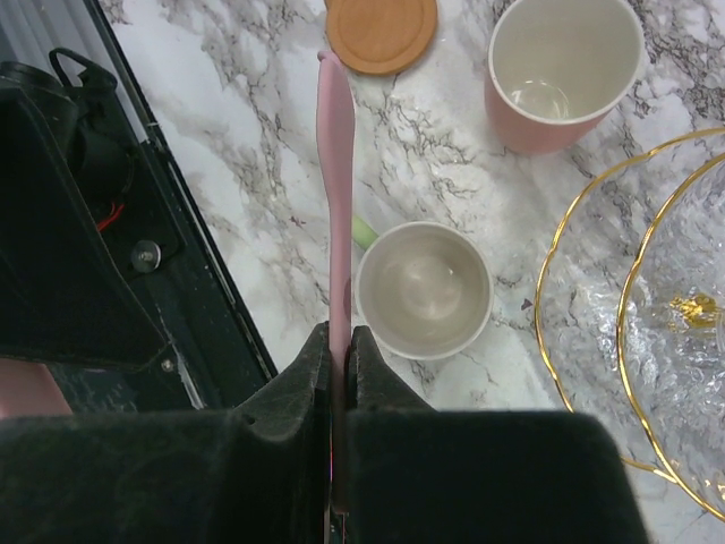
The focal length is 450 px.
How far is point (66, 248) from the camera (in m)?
0.121
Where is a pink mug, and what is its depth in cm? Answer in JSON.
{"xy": [564, 57], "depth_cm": 30.0}
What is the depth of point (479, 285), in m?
0.286
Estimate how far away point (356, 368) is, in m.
0.101
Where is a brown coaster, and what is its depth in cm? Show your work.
Pixel: (378, 36)
Endpoints: (327, 37), (433, 37)
Apparent size = 433 - 327 = 106 px
True size ≈ 8.6 cm
Depth = focal length · true size / apparent size = 450 · 8.6 / 106 = 36.5 cm
